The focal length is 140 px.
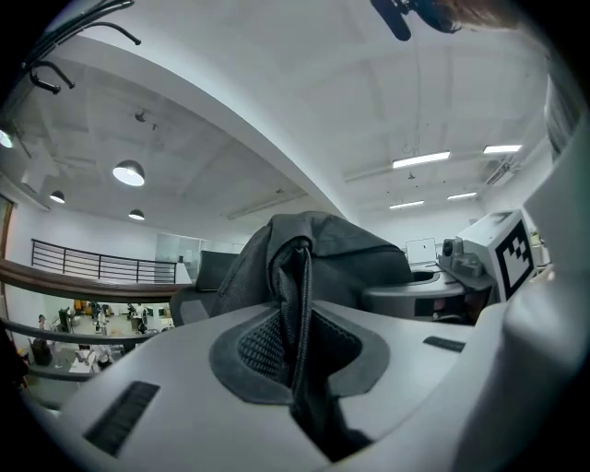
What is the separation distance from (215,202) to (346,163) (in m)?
4.54

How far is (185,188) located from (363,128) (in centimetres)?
504.8

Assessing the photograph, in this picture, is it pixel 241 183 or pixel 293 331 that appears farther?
pixel 241 183

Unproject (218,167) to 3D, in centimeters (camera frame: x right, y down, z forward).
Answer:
(-188.5, -165.8, 310.4)

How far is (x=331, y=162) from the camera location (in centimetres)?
300.0

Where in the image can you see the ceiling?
(276, 111)

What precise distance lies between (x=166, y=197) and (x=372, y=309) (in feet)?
19.43

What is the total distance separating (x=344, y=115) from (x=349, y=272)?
2.80 m

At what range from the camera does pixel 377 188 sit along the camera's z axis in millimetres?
4004

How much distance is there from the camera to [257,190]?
13.876 feet

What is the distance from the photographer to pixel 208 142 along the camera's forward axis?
234.8cm

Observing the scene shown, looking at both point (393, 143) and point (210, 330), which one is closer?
point (210, 330)

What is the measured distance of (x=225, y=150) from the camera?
2.64 meters

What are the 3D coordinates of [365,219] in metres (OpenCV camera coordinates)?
(3.090, -0.543, 5.555)

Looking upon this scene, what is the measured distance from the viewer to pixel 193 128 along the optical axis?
6.348ft

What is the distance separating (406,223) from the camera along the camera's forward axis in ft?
15.42

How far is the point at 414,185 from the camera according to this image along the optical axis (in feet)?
11.95

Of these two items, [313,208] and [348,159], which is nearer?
[348,159]
